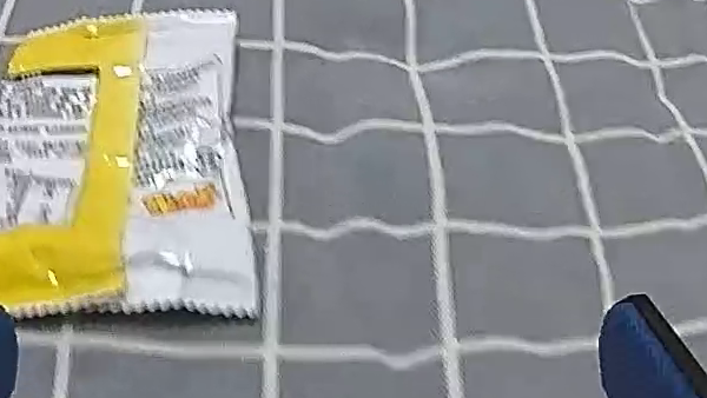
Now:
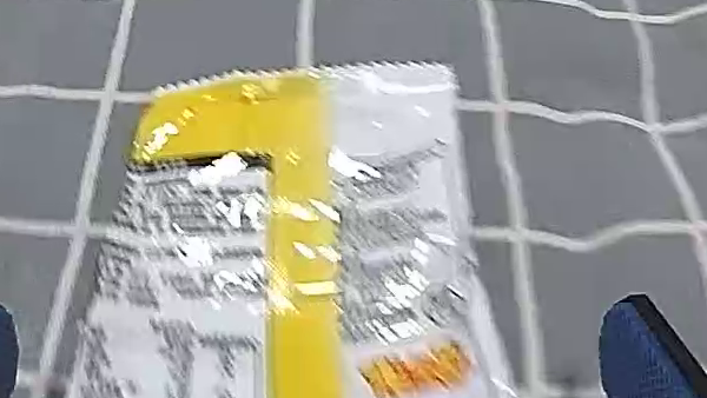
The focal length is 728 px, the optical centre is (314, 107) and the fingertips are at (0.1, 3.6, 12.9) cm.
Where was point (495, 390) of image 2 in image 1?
[233, 212]
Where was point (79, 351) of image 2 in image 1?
out of view
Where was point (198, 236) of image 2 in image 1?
[44, 118]
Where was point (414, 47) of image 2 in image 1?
[213, 2]
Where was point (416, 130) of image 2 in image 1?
[202, 50]
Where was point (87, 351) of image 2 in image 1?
out of view
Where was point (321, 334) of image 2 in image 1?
[119, 179]
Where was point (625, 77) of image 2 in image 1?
[391, 31]
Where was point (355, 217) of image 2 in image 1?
[152, 106]
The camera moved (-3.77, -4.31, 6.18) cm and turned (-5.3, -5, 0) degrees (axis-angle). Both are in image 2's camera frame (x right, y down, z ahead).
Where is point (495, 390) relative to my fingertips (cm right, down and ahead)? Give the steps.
Match in image 1: (233, 212)
Lens distortion: too large to triangulate
Depth ≈ 12.6 cm
Right of the camera ≈ 3.4 cm
Down from the camera ≈ 5.3 cm
Offset = (right, down, depth) - fingertips = (3.4, 5.3, 12.6) - (0.1, 3.6, 12.9) = (3.3, 1.7, -0.3) cm
Between the fingers? maybe
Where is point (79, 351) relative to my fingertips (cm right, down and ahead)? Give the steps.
Match in image 1: out of view, so can't triangulate
Depth ≈ 13.1 cm
Right of the camera ≈ -4.6 cm
Down from the camera ≈ 4.8 cm
Offset = (right, down, depth) - fingertips = (-4.6, 4.8, 13.1) - (0.1, 3.6, 12.9) = (-4.7, 1.2, 0.2) cm
Between the fingers? maybe
